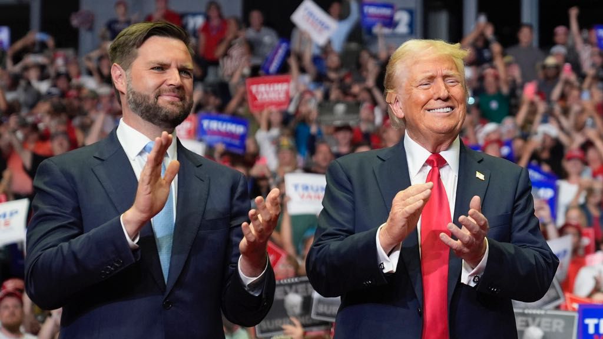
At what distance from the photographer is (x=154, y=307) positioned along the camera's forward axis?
261cm

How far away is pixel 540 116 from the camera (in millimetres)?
9375

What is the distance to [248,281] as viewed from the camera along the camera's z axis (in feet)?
8.87

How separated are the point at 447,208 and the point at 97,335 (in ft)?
3.28

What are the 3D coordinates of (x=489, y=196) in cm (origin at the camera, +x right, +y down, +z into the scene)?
(53, 7, 272)

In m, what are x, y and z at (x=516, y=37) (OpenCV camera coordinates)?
(3.28, -2.01, 14.85)

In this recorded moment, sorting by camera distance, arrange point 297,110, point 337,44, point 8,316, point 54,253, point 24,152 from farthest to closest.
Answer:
point 337,44 > point 297,110 > point 24,152 > point 8,316 > point 54,253

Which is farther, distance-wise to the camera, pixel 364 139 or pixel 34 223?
pixel 364 139

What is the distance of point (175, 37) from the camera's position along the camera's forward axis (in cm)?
287

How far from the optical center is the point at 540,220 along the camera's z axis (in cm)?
723

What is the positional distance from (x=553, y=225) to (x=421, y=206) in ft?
16.8

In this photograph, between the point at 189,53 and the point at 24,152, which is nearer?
the point at 189,53

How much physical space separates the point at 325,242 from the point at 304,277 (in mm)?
2940

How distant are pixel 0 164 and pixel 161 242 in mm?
5773

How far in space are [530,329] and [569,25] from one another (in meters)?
11.2

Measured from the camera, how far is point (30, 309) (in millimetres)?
6445

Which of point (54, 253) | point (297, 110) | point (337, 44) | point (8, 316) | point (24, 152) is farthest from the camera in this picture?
point (337, 44)

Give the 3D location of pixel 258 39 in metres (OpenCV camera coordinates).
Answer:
(-0.54, -1.64, 12.27)

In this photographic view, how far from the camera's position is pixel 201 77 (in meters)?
11.6

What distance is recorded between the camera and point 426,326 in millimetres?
2582

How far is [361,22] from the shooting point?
482 inches

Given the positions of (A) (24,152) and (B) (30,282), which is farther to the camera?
(A) (24,152)

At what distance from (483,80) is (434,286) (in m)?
7.92
